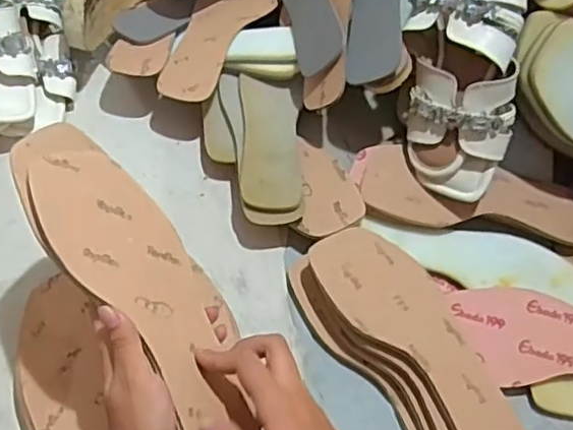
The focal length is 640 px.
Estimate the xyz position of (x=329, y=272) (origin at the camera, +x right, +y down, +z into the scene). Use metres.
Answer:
(0.037, 0.051, 0.568)

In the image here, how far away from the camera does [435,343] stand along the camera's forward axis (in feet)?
1.793

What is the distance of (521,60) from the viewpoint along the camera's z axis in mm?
587

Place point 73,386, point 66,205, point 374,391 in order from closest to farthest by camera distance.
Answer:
point 66,205, point 73,386, point 374,391

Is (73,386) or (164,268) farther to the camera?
(73,386)

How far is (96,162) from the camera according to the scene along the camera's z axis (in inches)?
17.69

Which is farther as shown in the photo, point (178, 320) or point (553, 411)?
point (553, 411)

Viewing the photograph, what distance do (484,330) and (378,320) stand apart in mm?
109

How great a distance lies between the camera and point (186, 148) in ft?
2.187

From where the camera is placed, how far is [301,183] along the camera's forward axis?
61.8cm

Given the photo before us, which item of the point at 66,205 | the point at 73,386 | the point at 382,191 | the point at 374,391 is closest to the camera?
the point at 66,205

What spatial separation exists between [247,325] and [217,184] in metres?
0.150

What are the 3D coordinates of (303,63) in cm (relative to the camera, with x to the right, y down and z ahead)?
(1.7, -15.1, 63.5)

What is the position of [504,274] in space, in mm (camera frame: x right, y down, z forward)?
(205, 56, 622)

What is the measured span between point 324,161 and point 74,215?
0.949ft

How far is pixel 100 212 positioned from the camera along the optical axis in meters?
0.432

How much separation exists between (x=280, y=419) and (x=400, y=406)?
206 millimetres

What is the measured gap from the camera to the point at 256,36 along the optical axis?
0.677 meters

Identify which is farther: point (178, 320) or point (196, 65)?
point (196, 65)

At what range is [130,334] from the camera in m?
0.401

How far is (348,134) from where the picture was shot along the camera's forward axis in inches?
26.71

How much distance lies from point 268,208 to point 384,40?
0.190 metres

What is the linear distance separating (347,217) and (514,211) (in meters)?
0.173
